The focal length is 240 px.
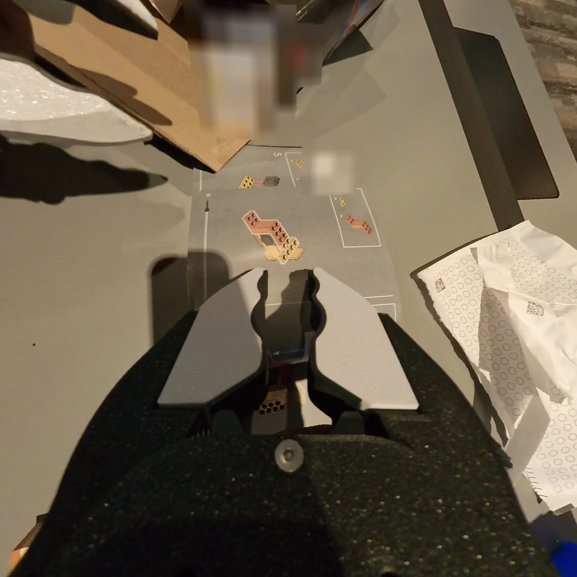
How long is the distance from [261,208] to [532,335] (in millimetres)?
229

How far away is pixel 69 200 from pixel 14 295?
0.226 feet

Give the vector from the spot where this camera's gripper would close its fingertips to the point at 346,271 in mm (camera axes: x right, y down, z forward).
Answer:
(37, -1, 12)

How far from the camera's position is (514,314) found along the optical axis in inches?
7.76

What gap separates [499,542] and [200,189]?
0.205 metres

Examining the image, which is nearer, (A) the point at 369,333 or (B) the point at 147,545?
(B) the point at 147,545

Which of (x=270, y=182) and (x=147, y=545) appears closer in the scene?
(x=147, y=545)

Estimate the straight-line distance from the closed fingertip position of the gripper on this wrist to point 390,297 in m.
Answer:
0.068

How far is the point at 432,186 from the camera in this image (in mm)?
256

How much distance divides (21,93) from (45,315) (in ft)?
0.385

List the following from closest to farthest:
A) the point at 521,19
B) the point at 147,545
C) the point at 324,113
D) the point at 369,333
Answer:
1. the point at 147,545
2. the point at 369,333
3. the point at 324,113
4. the point at 521,19

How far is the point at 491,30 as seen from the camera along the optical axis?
0.350 metres

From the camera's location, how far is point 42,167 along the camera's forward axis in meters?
0.165

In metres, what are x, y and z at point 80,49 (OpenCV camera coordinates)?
(-0.159, -0.183, 0.185)

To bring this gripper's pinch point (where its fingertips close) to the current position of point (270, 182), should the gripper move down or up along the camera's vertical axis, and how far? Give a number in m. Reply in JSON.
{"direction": "up", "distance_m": 0.073}

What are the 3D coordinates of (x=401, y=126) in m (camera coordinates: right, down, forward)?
(0.122, -0.176, 0.263)

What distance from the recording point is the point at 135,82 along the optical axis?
191mm

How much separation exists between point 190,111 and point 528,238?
348 millimetres

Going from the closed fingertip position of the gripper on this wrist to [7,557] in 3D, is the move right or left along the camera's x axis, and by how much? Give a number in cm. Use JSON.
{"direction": "left", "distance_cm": 14.3}

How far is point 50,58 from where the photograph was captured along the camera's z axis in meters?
0.166

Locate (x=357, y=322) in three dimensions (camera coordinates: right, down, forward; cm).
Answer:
(2.6, 1.3, 9.0)

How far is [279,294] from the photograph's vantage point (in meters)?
0.146

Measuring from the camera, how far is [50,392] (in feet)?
0.465

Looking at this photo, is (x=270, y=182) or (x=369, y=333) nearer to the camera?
(x=369, y=333)

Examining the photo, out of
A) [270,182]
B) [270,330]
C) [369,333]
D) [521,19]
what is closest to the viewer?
[369,333]

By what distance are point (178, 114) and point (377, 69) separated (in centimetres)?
23.0

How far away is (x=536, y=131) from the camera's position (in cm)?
32.7
